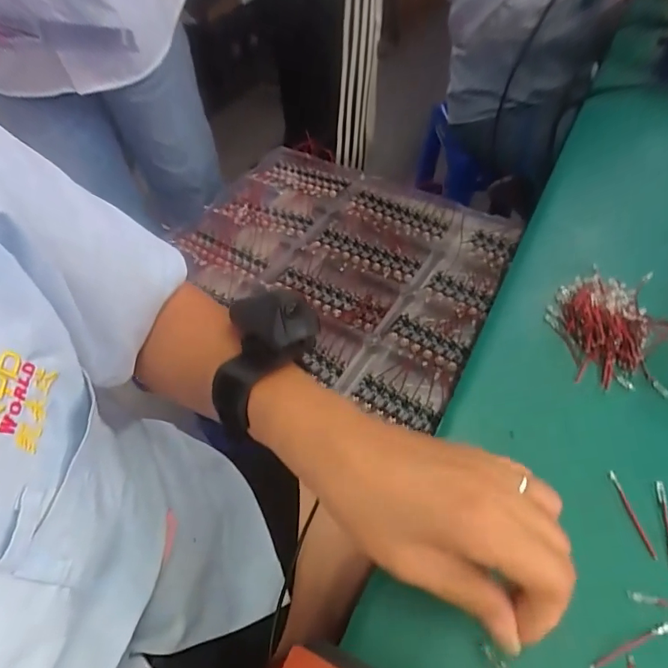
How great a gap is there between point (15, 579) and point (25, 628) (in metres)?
0.02

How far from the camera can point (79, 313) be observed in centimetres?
25.1

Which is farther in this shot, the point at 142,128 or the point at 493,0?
the point at 142,128

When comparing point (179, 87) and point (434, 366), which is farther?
point (179, 87)

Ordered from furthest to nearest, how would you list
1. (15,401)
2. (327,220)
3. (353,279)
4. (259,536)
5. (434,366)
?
(327,220), (353,279), (434,366), (259,536), (15,401)

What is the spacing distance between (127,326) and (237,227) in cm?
43.6

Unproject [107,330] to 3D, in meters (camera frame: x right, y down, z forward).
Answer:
(-0.138, -0.002, 0.275)

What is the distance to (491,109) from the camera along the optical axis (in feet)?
2.79

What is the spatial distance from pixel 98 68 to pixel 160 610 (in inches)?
29.05

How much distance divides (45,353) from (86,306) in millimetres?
56

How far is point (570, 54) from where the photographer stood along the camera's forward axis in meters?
0.78

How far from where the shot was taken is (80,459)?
0.21 meters

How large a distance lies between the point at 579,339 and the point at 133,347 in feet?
1.04

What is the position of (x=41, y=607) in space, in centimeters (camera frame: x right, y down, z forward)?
(-11.8, 11.1, 18.3)

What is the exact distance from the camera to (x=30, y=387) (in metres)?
0.20

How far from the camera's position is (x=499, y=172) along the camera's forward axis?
46.65 inches

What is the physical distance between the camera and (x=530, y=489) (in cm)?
22.0

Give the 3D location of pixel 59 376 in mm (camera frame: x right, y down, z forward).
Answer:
(-129, 20, 212)

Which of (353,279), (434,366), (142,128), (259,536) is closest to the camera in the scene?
(259,536)

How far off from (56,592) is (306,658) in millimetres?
111

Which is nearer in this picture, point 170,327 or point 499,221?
point 170,327

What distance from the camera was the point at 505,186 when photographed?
1.26 m

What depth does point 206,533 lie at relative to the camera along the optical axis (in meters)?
0.36
